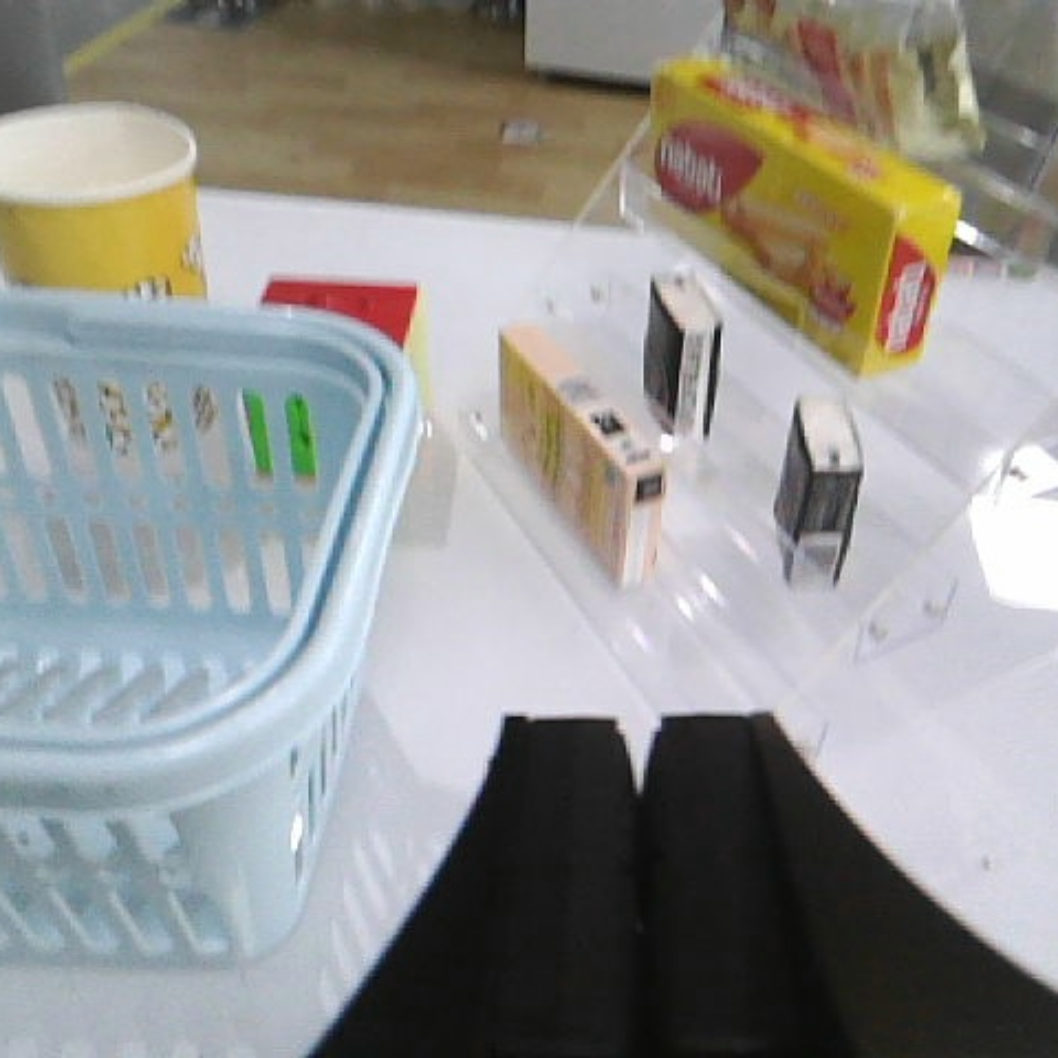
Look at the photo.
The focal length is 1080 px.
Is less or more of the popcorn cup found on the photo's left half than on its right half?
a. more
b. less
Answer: a. more
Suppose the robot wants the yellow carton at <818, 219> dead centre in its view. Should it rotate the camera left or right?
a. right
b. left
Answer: a. right
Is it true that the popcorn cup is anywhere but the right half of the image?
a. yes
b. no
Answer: a. yes
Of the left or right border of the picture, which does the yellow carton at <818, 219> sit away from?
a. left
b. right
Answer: a. left
